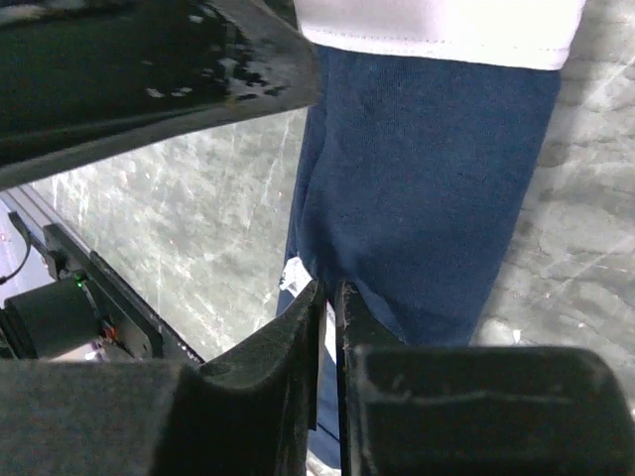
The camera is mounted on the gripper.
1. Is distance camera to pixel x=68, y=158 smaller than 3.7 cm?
no
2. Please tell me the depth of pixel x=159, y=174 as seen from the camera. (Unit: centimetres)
27.2 cm
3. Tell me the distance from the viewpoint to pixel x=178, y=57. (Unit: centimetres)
7.7 cm
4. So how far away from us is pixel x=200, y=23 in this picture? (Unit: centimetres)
7.6 cm
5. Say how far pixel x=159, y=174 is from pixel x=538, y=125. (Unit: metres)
0.227 m
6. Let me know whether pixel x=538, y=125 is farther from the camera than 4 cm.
yes
